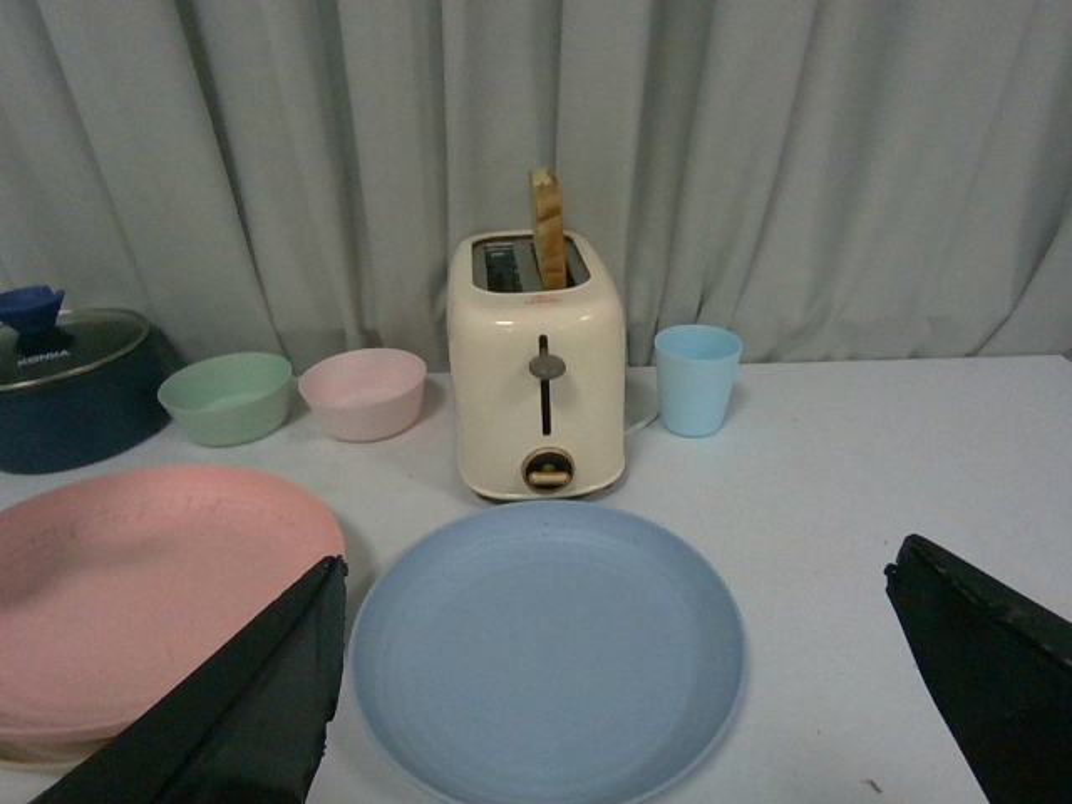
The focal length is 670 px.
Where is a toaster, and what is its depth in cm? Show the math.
Pixel: (538, 355)
Edge pixels: (451, 368), (625, 359)
Size in pixels = √((625 − 451)² + (368 − 359)²) = 174 px
Physical size ≈ 12.6 cm
Depth = focal length × physical size ÷ size in pixels = 670 × 12.6 ÷ 174 = 48.5 cm
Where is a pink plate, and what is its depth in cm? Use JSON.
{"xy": [131, 570], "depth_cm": 46.5}
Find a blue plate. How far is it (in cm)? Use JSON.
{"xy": [548, 649], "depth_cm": 39.6}
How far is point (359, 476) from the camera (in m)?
0.566
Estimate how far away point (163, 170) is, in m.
0.574
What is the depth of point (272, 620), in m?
0.084
